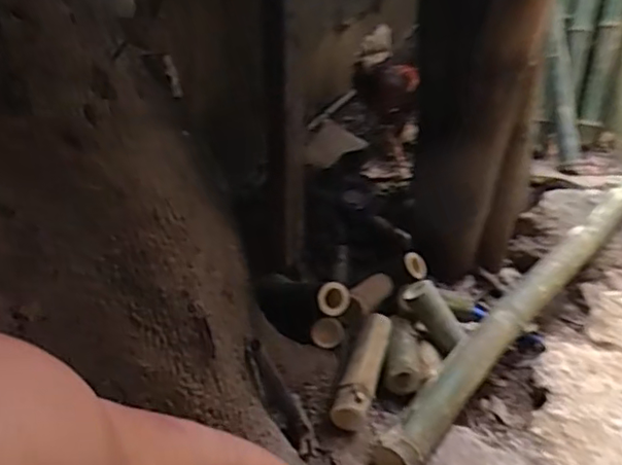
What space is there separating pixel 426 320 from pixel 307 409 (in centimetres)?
31.6

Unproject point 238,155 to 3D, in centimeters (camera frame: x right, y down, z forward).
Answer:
(-21.1, -22.3, 182.2)

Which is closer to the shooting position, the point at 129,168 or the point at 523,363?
the point at 129,168

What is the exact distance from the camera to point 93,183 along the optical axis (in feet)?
1.830

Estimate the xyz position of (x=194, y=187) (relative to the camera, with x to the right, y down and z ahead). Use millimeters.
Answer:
(-139, -53, 743)

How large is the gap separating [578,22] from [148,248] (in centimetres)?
200.6

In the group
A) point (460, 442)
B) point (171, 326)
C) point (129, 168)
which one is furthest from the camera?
point (460, 442)

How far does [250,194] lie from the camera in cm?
189.9

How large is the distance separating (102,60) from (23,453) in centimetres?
41.3

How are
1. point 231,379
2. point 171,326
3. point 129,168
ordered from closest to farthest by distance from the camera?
point 129,168, point 171,326, point 231,379

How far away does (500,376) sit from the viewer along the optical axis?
1.325 metres

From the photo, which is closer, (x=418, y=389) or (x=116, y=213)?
(x=116, y=213)

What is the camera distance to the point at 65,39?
1.624 feet

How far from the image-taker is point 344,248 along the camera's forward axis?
177.8 cm

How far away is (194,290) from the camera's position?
70.8cm

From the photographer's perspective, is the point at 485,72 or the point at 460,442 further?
the point at 485,72

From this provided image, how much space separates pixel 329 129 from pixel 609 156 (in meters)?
0.958

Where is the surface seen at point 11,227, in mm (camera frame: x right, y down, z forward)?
(-250, -4, 524)

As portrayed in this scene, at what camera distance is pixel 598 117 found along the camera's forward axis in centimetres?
216.9

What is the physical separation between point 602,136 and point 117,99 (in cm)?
199.9

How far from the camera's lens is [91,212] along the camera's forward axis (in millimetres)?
564

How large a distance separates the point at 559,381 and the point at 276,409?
0.582m

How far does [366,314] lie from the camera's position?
1262 millimetres
